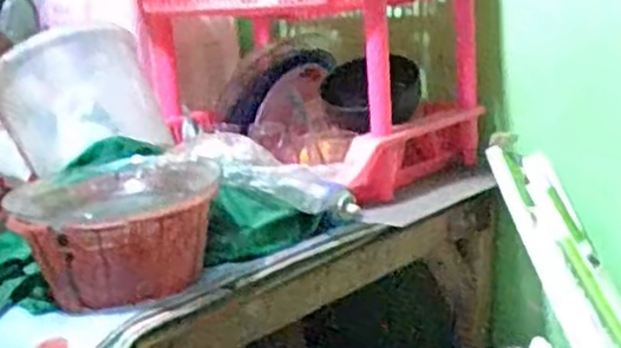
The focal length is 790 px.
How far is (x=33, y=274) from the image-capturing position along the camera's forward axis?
82.8cm

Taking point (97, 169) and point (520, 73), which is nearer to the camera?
point (97, 169)

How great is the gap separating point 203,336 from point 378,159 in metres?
0.342

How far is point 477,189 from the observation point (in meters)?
1.083

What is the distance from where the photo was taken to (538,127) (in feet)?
3.720

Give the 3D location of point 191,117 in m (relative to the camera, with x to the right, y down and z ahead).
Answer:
(-0.181, -0.088, 1.222)

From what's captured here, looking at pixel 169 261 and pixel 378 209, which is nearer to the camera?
pixel 169 261

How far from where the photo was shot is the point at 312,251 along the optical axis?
0.903m

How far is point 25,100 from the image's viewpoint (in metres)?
1.025

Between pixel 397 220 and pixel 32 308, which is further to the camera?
pixel 397 220

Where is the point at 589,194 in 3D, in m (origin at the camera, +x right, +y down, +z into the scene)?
(0.399, 0.029, 1.100)

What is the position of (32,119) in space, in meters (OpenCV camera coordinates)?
(-0.352, -0.070, 1.029)

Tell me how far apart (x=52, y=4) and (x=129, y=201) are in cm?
59.3

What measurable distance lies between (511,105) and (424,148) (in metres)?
0.156

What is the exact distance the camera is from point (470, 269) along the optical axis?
119.0 centimetres

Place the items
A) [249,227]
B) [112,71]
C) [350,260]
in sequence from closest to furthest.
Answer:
1. [249,227]
2. [350,260]
3. [112,71]

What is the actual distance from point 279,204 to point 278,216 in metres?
0.013

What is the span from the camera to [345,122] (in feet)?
3.831

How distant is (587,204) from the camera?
3.631 ft

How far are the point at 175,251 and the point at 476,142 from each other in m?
0.568

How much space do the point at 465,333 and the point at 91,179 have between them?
0.632 metres

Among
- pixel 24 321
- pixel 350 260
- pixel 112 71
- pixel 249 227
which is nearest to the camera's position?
pixel 24 321

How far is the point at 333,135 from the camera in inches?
45.58
